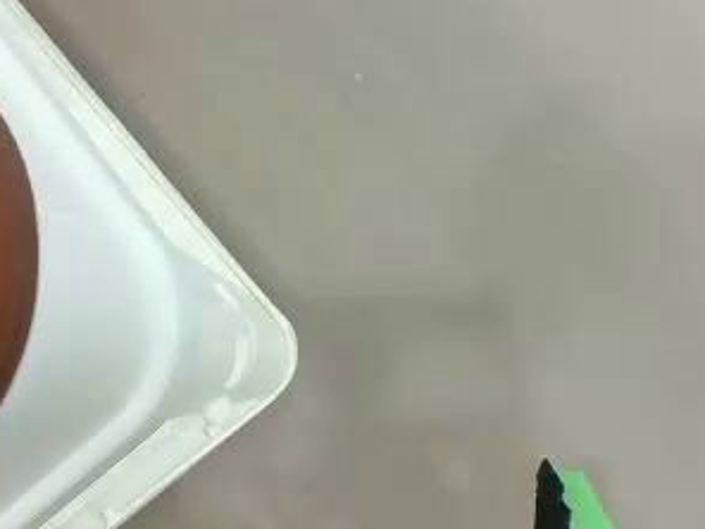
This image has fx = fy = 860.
**Question:** What is the direct line distance between the spot at pixel (446, 163) and the spot at pixel (348, 494)? Use inches. A rough figure will do.
**Answer:** 4 in

**Question:** Please give distance of the spot at pixel (491, 296) from the spot at pixel (303, 94).
A: 3 in B: 2 in
**Answer:** A

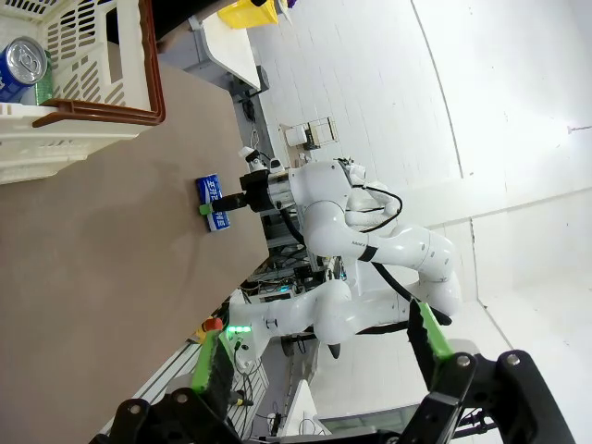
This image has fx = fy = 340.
**Question:** What is the direct line distance between the spot at pixel (558, 211) and the spot at pixel (425, 66)?
A: 110 in B: 55 in C: 27 in D: 222 in
**Answer:** A

**Question:** Please give distance of the spot at pixel (323, 400) from the spot at pixel (577, 249).
A: 84 in B: 171 in
**Answer:** B

